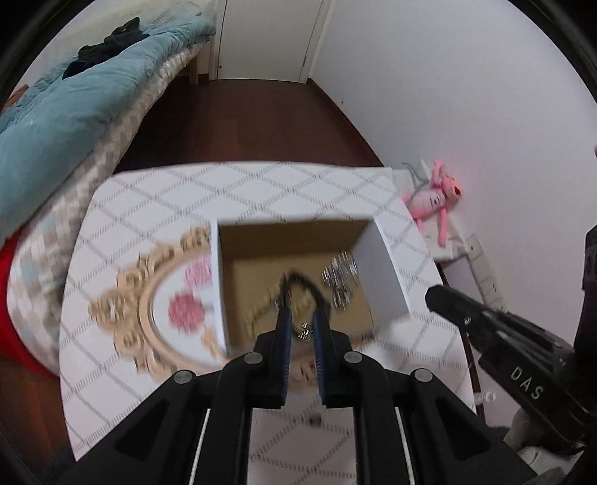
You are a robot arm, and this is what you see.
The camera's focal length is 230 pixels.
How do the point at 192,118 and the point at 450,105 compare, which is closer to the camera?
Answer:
the point at 450,105
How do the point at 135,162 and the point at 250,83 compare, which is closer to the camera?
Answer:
the point at 135,162
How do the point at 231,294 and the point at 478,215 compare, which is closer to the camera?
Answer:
the point at 231,294
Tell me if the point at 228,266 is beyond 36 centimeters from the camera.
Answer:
no
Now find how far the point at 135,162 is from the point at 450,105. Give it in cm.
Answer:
144.5 centimeters
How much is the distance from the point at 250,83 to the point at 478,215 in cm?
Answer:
198.4 centimeters
